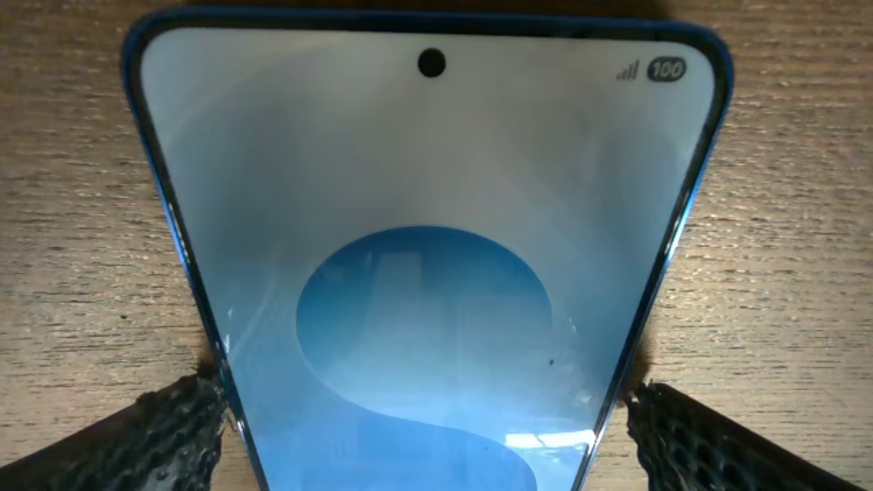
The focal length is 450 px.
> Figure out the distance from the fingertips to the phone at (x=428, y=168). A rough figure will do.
2 inches
